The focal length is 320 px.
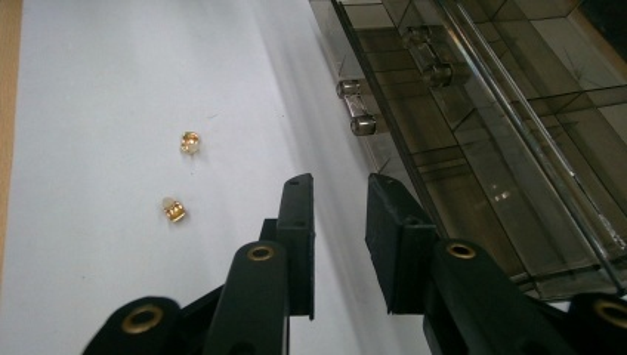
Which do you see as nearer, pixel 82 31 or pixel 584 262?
pixel 584 262

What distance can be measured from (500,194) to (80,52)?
0.913 ft

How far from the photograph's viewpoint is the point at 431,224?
7.4cm

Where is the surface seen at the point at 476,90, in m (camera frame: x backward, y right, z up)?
(-0.138, 0.071, 0.037)

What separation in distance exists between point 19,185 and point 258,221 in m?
0.136

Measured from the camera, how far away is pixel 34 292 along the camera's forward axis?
16.0cm

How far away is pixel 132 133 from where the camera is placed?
206mm

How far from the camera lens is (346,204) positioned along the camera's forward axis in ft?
0.687

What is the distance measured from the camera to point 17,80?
8.27 inches

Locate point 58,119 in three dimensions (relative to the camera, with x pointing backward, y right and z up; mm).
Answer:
(-202, -162, 37)

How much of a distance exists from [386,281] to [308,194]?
0.103ft

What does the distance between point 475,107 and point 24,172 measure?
0.801 feet

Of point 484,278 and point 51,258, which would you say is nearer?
point 484,278

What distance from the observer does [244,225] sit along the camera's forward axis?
193 mm

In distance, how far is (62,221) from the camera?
17.7 centimetres

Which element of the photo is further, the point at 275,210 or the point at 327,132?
the point at 327,132

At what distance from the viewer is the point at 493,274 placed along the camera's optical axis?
0.207ft

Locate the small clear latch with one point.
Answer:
[355, 110]
